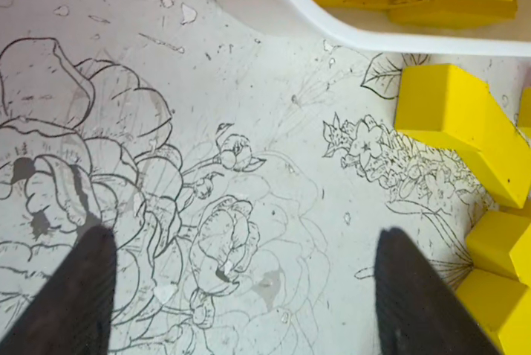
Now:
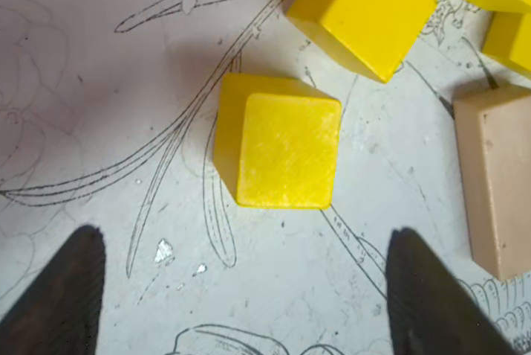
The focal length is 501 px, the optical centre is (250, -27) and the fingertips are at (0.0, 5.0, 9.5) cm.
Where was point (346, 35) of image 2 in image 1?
[508, 350]
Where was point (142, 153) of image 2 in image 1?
out of view
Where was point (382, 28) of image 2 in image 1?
[525, 354]
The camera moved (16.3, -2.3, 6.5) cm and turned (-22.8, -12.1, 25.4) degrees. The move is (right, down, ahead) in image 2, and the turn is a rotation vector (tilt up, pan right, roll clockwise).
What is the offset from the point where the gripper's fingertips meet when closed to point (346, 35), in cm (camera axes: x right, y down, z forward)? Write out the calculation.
In image 1: (508, 350)
Lens distortion: small
Without the rotation = (508, 350) rotated by (22.8, 12.1, -25.4) degrees = (705, -20)
Parallax in x = 705 - 346 = 359 px
Pixels from centre = 705 - 250 = 455 px
Depth = (focal length · move right - pixels from centre · move ahead) / parallax = (501 · 16.3 - 455 · 6.5) / 359 = (8166.3 - 2957.5) / 359 = 5208.8 / 359 = 14.5 cm
Right of the camera = (x - centre x) · depth / focal length = (346 - 250) · 14.5 / 501 = 2.8 cm
Down from the camera = (y - centre y) · depth / focal length = (35 - (-27)) · 14.5 / 501 = 1.8 cm
From the fingertips = (right, down, depth) - fingertips = (2.8, 1.8, 14.5) - (0.0, 5.0, 9.5) = (2.8, -3.2, 5.0) cm
If I closed now, would that point be between the fingertips? no
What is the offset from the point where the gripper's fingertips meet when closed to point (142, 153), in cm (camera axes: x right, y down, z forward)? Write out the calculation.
In image 1: out of view, so can't triangulate
Depth by eye ≈ 16.0 cm
Right of the camera ≈ -3.4 cm
Down from the camera ≈ 5.4 cm
From the fingertips = (right, down, depth) - fingertips = (-3.4, 5.4, 16.0) - (0.0, 5.0, 9.5) = (-3.4, 0.4, 6.5) cm
If I closed now, would that point be between the fingertips? no
